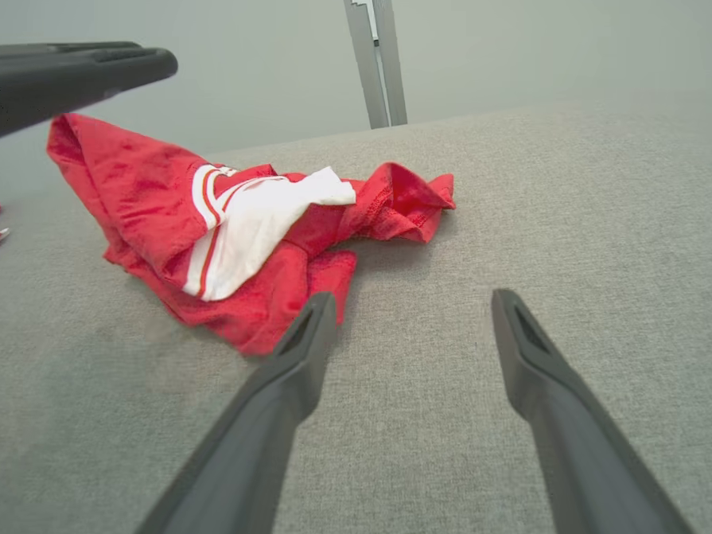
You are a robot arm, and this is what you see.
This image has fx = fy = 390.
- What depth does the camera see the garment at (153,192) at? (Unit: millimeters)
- I'd say 309 millimeters.
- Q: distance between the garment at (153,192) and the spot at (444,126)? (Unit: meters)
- They're about 0.302 meters apart.
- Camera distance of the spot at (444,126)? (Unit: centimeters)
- The spot at (444,126) sits about 44.2 centimeters away.
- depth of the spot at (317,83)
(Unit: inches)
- About 29.5 inches.
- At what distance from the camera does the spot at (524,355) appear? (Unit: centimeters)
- I'd say 7.9 centimeters.
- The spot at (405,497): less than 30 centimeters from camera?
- yes
